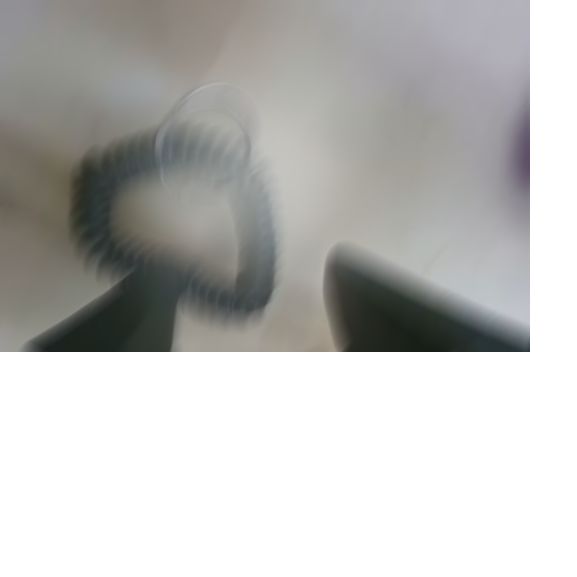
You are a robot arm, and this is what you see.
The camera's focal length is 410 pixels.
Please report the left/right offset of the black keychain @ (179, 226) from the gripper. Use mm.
Laterally, the black keychain @ (179, 226) lies away from the gripper tips by 22 mm to the left.
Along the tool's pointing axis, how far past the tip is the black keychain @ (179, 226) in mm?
Along the tool axis, the black keychain @ (179, 226) sits beyond the tool tip by 7 mm.
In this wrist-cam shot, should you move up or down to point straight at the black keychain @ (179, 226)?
From the wrist cam's viewpoint, getting the tool on the black keychain @ (179, 226) means going up.
